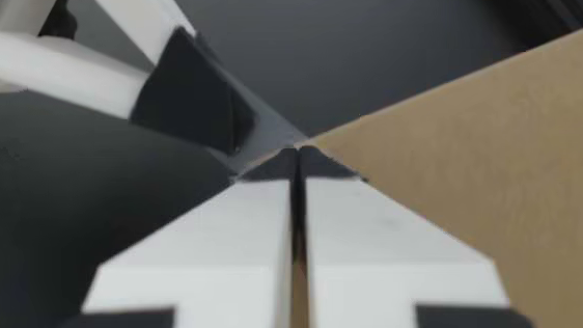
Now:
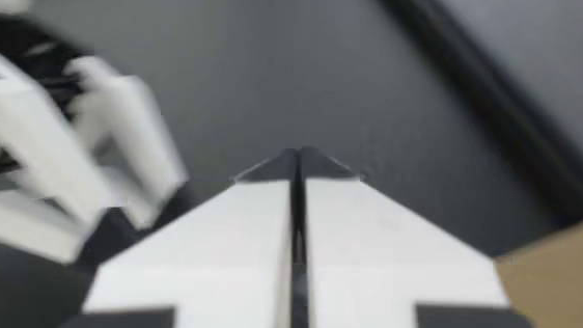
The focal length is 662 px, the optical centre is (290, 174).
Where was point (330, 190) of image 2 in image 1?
moved
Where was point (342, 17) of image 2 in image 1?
out of view
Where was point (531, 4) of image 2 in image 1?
out of view
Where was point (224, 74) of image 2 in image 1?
out of view
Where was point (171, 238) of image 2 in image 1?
on the gripper
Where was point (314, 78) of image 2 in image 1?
out of view
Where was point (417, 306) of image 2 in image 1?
on the gripper
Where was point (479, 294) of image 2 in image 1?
on the gripper
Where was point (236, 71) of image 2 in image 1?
out of view
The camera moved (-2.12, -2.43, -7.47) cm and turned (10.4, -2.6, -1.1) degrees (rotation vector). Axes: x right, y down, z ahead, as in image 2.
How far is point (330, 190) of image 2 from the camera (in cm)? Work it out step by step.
In image 1: it moved, so can't triangulate
Depth ≈ 9.3 cm
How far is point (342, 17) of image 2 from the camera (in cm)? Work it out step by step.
In image 1: out of view, so can't triangulate
Depth ≈ 51.6 cm
